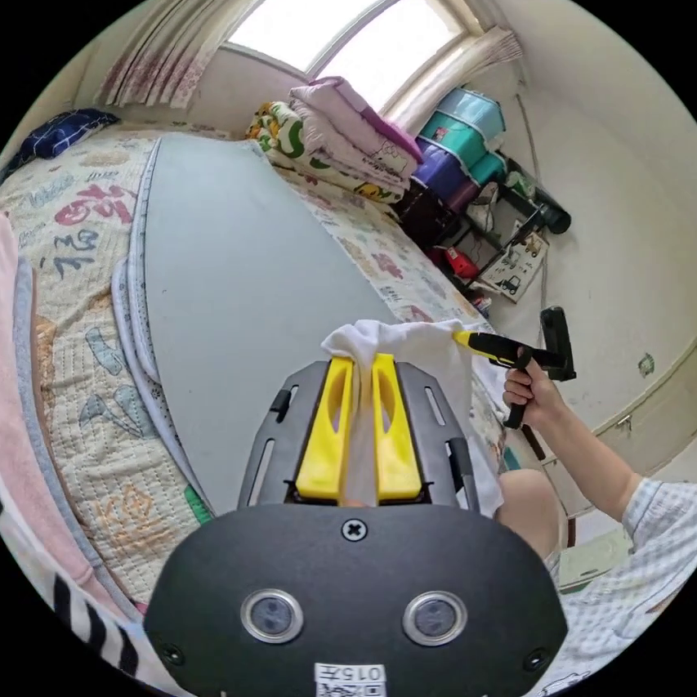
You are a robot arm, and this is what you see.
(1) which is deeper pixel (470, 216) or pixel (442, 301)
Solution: pixel (470, 216)
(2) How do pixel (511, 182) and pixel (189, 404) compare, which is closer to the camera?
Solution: pixel (189, 404)
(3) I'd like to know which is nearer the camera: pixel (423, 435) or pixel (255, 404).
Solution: pixel (423, 435)
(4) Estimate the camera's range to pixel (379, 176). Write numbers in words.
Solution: one hundred twenty-nine centimetres
